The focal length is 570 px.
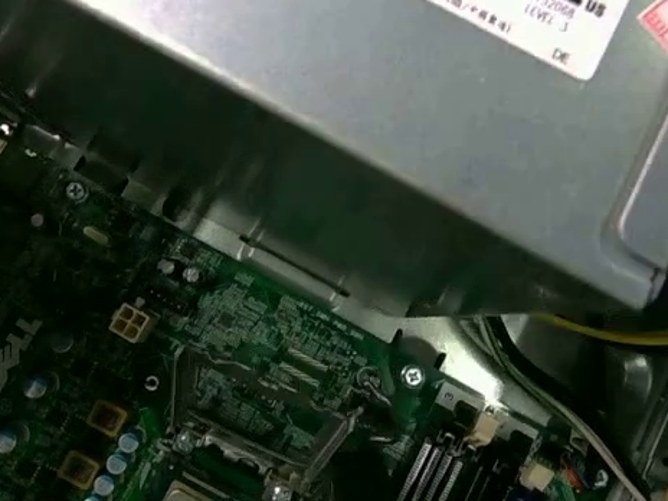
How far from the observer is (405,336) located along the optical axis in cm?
20.9

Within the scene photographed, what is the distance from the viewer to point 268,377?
0.195 meters

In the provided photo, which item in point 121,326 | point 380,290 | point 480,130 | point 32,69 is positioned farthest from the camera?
point 121,326

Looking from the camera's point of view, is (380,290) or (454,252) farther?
(380,290)

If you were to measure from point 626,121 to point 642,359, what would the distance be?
0.611 feet

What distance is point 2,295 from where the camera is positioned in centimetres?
19.1

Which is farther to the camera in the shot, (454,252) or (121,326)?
(121,326)

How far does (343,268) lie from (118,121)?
6.6 cm

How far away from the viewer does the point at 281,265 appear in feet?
0.668

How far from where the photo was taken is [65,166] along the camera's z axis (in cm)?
20.0

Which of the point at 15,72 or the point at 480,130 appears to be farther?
the point at 15,72

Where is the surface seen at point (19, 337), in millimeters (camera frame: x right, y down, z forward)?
(-107, 30, 190)

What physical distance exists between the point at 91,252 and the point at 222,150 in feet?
0.410

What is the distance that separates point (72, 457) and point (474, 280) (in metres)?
0.154

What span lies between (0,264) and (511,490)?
0.610 feet

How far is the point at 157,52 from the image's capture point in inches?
2.40

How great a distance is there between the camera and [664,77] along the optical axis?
63 mm

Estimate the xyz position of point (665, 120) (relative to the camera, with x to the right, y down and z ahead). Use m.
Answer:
(0.036, -0.014, 0.062)

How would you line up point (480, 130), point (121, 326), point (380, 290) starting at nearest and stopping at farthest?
point (480, 130) < point (380, 290) < point (121, 326)

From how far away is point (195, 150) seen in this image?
0.336 ft

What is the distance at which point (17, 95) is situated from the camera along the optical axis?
0.158 meters

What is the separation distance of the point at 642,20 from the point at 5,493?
0.703ft

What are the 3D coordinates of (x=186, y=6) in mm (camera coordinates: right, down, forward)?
(-16, -26, 60)
